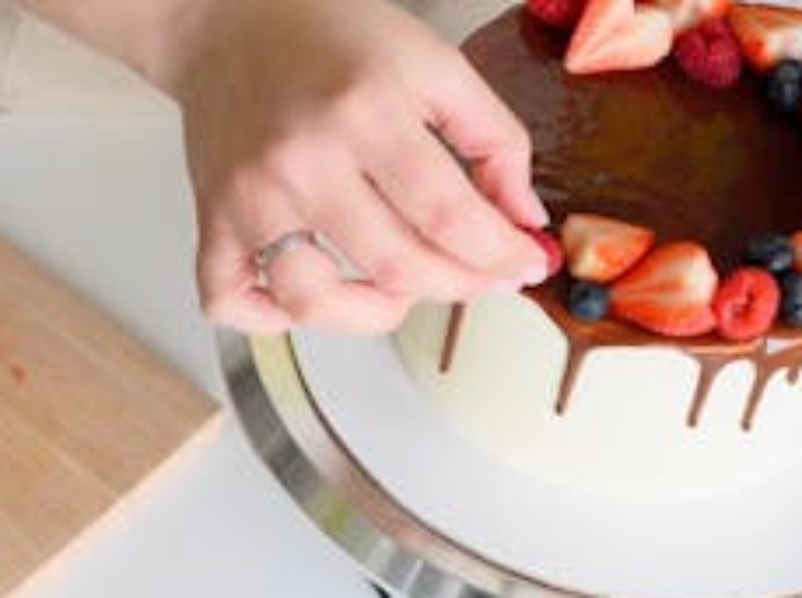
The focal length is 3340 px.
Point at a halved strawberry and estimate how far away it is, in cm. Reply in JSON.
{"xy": [670, 292], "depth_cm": 119.3}
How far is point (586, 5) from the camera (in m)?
1.289
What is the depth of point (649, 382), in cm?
122.1
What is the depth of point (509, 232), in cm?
115.1
